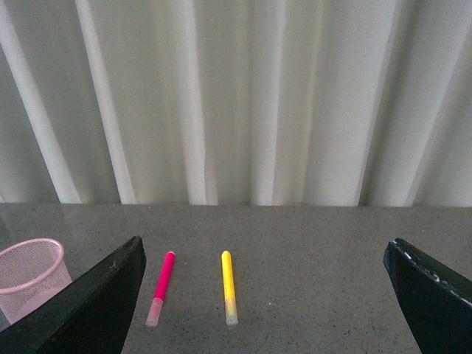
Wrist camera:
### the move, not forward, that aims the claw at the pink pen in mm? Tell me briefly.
121 millimeters left and 292 millimeters down, roughly.

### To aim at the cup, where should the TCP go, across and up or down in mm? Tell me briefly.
It needs 271 millimeters left and 211 millimeters down.

